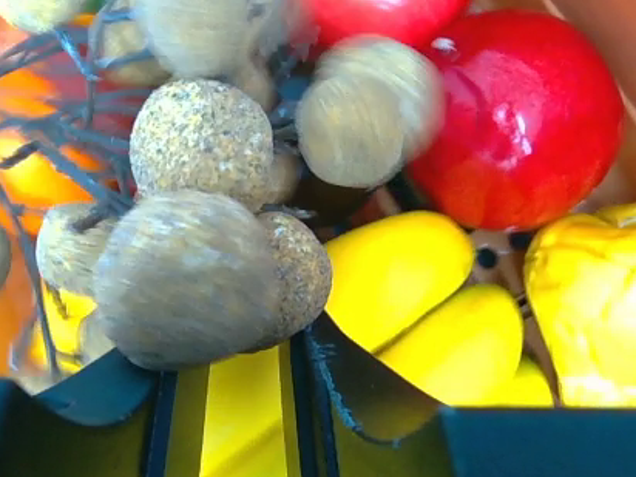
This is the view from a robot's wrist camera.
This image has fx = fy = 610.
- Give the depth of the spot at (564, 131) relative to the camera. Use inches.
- 7.8 inches
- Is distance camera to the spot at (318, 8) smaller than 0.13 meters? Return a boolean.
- false
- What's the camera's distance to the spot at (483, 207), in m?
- 0.212 meters
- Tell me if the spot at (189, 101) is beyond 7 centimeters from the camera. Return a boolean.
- true
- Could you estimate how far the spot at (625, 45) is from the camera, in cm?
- 21.1 centimeters
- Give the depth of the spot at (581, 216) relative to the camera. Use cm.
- 22.4 centimeters
